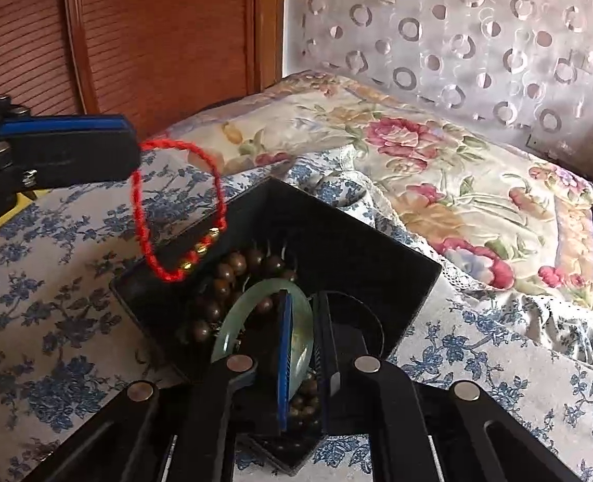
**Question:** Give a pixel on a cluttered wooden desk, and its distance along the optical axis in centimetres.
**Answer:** I don't see the cluttered wooden desk anywhere in the frame.

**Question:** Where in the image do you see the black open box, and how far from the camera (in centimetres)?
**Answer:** [356, 256], 19.2cm

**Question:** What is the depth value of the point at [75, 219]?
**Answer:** Roughly 26.7cm from the viewpoint.

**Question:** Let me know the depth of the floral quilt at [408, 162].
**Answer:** Somewhere near 88.0cm.

